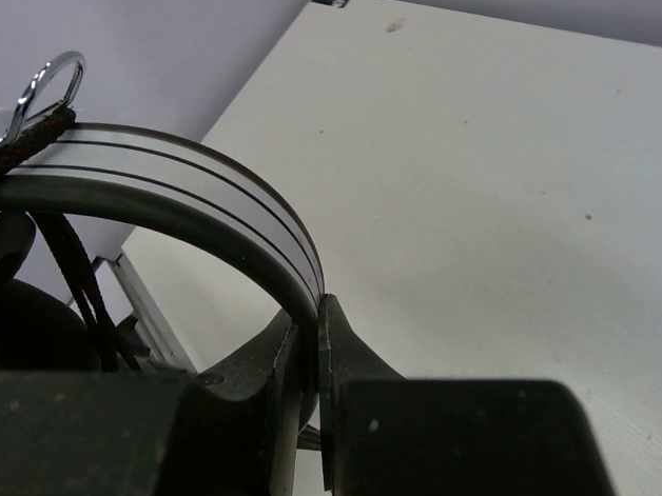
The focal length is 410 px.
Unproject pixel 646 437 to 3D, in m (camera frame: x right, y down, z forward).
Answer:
(0.275, 0.165, 0.351)

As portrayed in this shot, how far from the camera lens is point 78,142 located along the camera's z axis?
94 millimetres

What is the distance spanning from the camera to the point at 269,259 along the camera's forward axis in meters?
0.10

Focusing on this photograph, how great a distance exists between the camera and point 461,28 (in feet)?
2.08

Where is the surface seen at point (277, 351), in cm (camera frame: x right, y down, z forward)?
(-1.2, 2.3, 9.0)

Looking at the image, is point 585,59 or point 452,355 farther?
point 585,59

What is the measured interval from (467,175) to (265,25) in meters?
0.60

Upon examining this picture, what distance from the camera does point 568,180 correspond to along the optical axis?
18.43 inches

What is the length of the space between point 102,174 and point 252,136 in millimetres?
743

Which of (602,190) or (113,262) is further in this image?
(113,262)

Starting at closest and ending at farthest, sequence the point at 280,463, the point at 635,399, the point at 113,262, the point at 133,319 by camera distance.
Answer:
the point at 280,463, the point at 635,399, the point at 133,319, the point at 113,262

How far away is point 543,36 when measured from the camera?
0.56 meters

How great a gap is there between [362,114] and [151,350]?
1.763 ft

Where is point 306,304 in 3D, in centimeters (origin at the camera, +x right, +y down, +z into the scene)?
(-0.7, 1.6, 11.3)

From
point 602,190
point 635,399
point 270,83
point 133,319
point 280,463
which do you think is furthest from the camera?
point 270,83

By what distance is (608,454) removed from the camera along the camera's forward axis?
1.176 feet

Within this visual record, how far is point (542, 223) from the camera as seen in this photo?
0.46 meters

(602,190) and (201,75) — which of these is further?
(201,75)

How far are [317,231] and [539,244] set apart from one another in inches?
11.94

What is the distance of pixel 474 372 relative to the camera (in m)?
0.44

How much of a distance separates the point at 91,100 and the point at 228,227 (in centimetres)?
81.2

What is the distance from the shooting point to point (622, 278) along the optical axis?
1.331 ft

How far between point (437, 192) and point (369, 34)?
1.212ft
